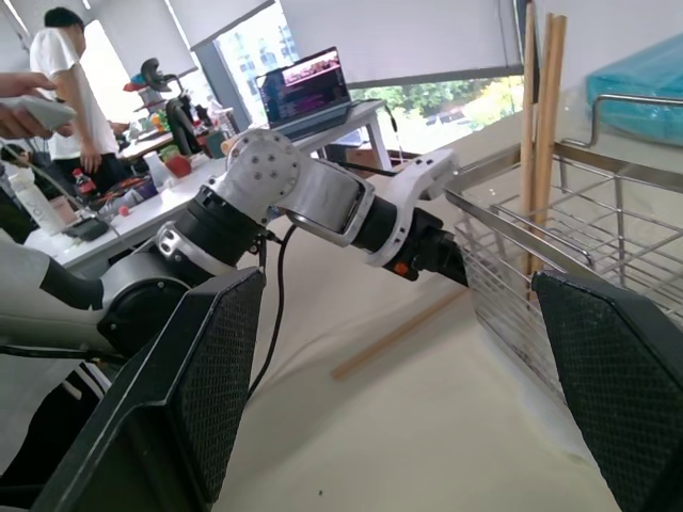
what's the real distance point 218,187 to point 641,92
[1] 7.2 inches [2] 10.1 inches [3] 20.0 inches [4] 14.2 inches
[3] 20.0 inches
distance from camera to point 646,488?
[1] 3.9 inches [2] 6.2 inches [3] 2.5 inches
[3] 2.5 inches
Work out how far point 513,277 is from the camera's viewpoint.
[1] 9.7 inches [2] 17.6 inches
[1] 9.7 inches
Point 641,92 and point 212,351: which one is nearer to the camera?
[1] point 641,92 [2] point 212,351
[2] point 212,351
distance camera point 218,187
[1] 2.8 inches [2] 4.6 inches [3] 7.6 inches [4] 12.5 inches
[4] 12.5 inches
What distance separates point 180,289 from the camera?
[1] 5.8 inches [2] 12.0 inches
[2] 12.0 inches
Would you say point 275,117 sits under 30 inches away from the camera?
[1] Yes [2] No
[2] No
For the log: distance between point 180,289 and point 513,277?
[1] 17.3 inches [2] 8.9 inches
[2] 8.9 inches
